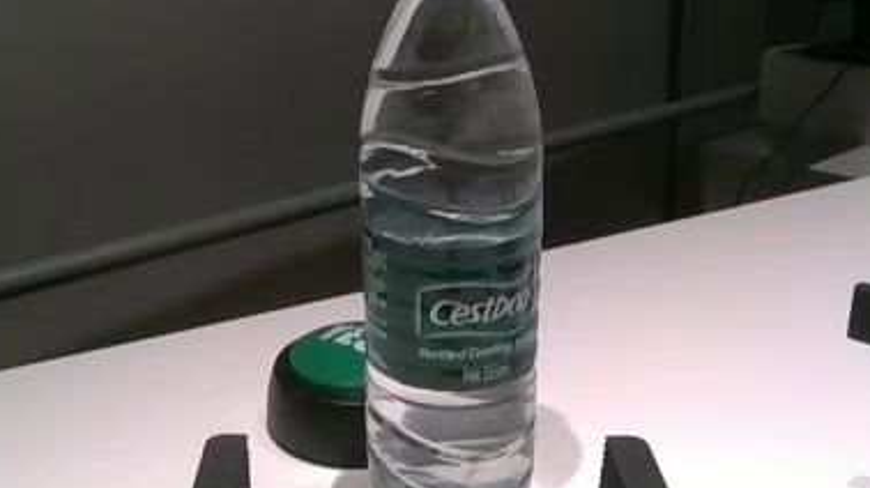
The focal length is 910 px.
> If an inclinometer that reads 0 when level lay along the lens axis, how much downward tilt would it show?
20°
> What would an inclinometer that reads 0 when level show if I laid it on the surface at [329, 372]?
15°
